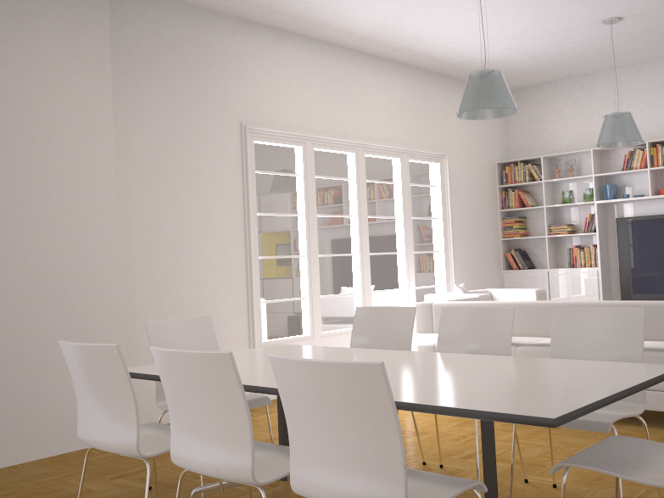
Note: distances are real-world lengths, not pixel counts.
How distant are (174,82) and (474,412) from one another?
182 inches

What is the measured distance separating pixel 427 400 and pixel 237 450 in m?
0.69

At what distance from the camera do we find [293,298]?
7.24 m

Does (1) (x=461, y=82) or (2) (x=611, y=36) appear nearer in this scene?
(2) (x=611, y=36)

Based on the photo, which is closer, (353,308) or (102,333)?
(102,333)

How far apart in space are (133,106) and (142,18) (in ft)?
2.45

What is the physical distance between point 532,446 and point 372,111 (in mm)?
4466

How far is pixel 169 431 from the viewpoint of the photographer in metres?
3.48

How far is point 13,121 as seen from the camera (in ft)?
16.5

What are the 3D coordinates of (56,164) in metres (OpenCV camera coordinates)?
(-1.93, -0.59, 5.24)

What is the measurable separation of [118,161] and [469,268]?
16.7 feet

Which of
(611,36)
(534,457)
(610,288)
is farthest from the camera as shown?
(610,288)

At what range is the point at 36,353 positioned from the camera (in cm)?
509

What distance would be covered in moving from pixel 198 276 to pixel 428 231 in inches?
138

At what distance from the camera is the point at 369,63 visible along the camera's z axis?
323 inches

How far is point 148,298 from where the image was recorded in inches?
235

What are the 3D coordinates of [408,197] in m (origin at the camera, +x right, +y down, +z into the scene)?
(0.88, -0.60, 8.62)

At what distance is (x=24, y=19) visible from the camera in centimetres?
511

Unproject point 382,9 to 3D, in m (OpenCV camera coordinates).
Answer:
(0.46, -2.18, 6.78)

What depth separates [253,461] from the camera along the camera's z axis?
104 inches

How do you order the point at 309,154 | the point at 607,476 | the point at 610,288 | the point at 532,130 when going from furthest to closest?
1. the point at 532,130
2. the point at 610,288
3. the point at 309,154
4. the point at 607,476

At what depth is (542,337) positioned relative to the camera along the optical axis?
5.64m
